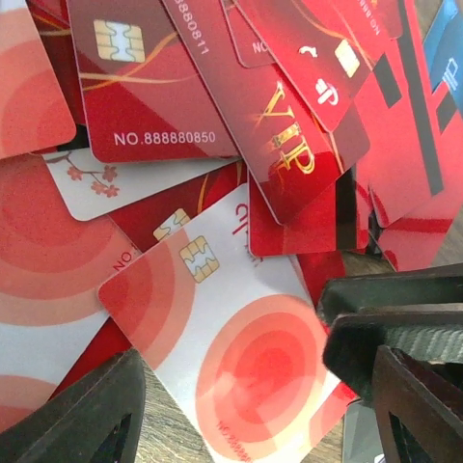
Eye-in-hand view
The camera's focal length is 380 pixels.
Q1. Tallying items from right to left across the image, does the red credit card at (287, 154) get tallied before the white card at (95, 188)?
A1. yes

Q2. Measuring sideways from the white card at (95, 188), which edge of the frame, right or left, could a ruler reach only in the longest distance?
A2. right

